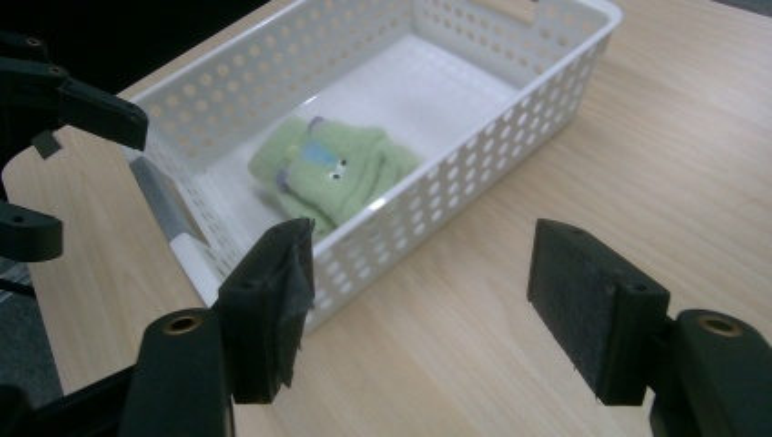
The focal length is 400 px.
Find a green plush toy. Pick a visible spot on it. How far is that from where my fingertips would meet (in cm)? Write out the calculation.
Where the fingertips would meet: pixel (416, 241), depth ≈ 11.2 cm
Green plush toy: pixel (325, 162), depth ≈ 27.2 cm
Ahead = object depth − fingertip depth = 27.2 − 11.2 = 16.0 cm
Right of the fingertips ≈ -5.0 cm
Down from the fingertips ≈ -4.4 cm
Distance = √(ahead² + right² + down²) = √(16.0² + (-5.0)² + (-4.4)²) = 17.3 cm
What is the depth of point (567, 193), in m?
0.27
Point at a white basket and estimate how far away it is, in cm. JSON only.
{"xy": [437, 70], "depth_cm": 36.6}
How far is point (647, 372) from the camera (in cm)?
7.0
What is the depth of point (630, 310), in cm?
6.7
